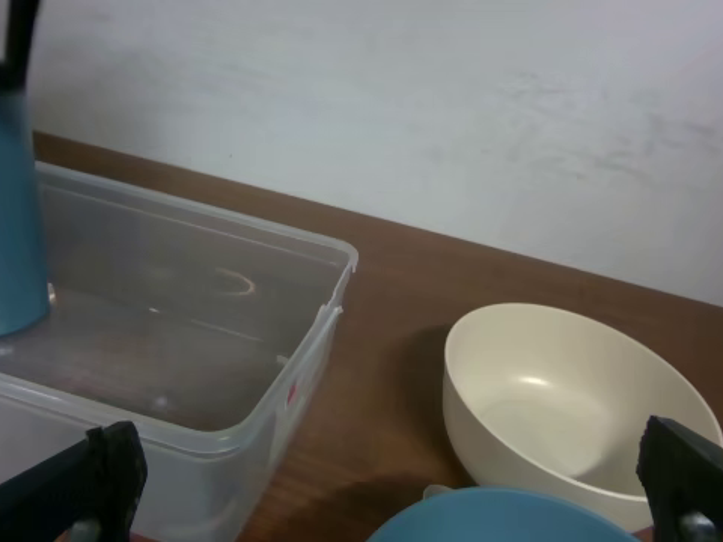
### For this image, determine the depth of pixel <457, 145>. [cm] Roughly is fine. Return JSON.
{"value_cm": 57}

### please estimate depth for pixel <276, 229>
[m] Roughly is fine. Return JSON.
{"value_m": 0.34}

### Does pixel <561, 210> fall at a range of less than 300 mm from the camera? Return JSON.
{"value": false}

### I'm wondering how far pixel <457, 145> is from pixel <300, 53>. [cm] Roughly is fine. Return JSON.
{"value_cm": 21}

